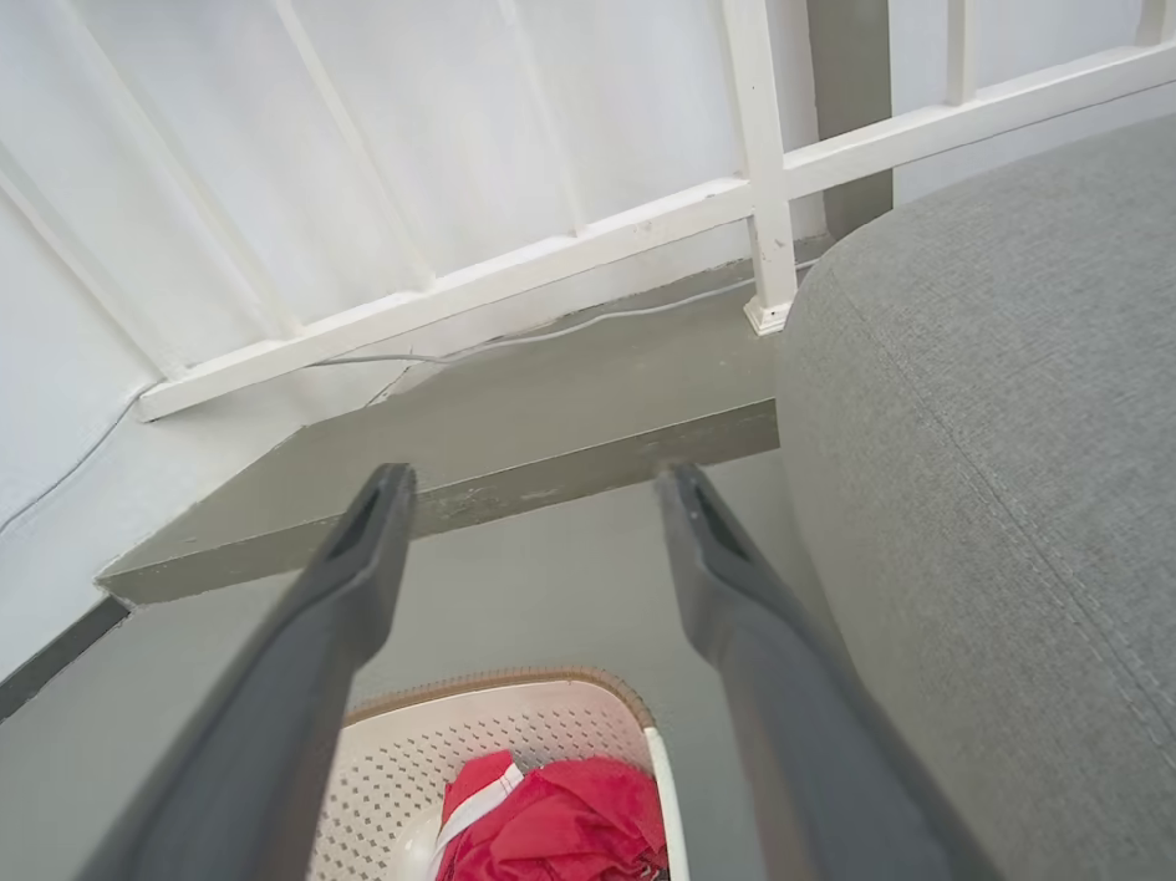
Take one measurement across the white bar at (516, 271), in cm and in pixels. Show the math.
Actual span ≈ 80.3 cm
Edges: (141, 399), (752, 191)
Apparent span = sqrt((752 - 141)^2 + (399 - 191)^2) = 645 px
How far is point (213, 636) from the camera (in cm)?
79.4
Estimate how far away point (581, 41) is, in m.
0.77
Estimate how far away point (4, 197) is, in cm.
68.2
